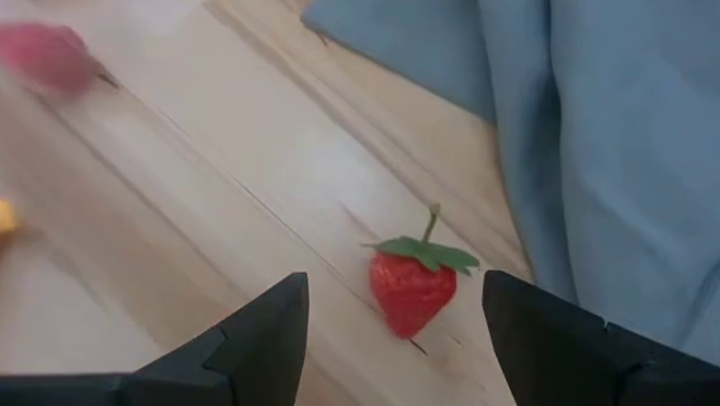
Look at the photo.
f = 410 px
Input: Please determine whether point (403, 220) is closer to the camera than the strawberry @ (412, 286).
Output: No
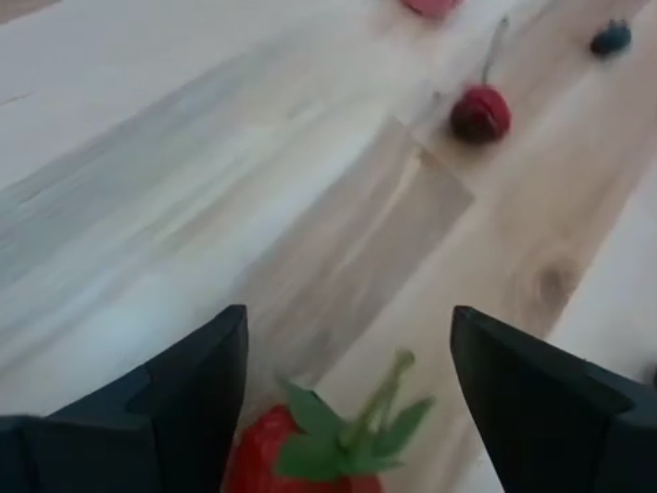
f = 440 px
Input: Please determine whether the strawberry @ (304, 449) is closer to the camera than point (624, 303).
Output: Yes
